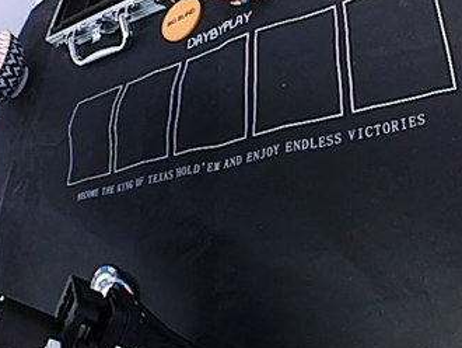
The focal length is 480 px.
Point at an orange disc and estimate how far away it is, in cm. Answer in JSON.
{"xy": [181, 20], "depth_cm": 43.6}
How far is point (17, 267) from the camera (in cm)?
46.5
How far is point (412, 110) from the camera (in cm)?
28.7
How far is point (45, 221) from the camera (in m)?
0.46
